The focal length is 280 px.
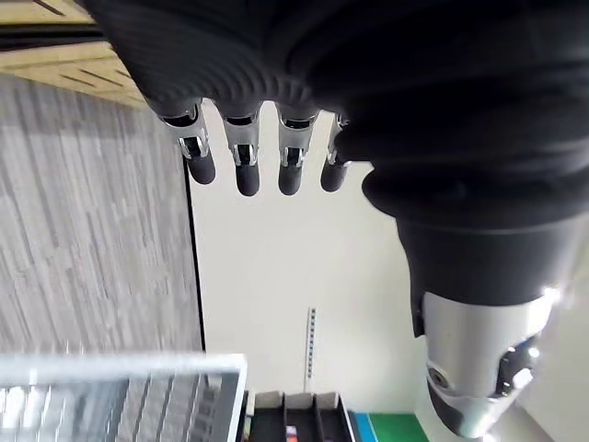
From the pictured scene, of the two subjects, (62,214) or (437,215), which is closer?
(437,215)

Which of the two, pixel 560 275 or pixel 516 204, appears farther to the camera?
pixel 560 275

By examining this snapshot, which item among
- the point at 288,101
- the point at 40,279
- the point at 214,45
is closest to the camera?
the point at 214,45

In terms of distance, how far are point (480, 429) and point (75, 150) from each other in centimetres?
145.3

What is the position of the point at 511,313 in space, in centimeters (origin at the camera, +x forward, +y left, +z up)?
(9.2, -6.9, -2.7)

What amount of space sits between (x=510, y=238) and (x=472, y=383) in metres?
0.092

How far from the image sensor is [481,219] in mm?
67

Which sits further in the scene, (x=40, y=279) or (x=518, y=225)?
(x=40, y=279)

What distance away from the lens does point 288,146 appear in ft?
0.538

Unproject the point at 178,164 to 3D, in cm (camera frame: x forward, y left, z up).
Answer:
(219.5, 98.0, 52.4)

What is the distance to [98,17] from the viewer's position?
63 millimetres

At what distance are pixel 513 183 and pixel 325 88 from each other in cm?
4.8

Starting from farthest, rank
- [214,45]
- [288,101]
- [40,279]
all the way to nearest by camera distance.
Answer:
1. [40,279]
2. [288,101]
3. [214,45]

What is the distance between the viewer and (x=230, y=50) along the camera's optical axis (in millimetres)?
61

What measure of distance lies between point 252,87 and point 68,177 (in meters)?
1.353

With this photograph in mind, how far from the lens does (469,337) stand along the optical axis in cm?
11.6

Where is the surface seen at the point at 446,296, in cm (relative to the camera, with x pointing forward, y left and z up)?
(11.1, -5.7, -2.6)

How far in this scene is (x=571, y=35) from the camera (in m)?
0.039

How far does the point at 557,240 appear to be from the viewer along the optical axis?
71 mm

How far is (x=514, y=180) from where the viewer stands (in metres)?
0.062

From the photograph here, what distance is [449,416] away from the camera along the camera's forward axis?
0.156m
